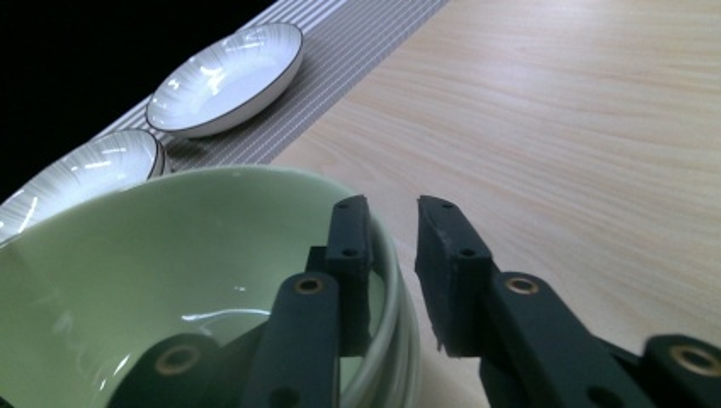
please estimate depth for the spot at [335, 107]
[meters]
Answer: around 0.326 meters
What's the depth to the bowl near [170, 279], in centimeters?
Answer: around 18.1 centimeters
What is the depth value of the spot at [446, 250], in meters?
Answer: around 0.076 meters
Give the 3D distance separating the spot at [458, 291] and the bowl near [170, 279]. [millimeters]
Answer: around 157 millimeters
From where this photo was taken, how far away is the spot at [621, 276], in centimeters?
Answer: around 16.5 centimeters
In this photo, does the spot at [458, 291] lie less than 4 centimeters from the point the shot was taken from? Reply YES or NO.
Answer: NO
